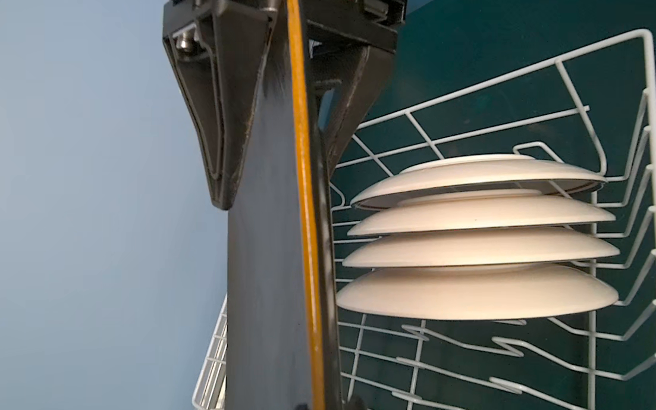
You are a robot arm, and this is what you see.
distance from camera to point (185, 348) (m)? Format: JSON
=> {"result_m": 0.538}
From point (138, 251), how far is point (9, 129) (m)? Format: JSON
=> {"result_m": 0.187}
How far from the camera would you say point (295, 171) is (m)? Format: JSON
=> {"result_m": 0.096}
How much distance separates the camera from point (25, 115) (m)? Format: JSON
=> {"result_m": 0.434}
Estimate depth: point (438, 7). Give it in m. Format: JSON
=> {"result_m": 0.634}
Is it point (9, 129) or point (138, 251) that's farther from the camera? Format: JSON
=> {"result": "point (138, 251)"}
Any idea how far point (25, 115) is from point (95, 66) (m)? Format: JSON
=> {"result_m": 0.097}
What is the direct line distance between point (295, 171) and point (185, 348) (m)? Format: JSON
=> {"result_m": 0.512}
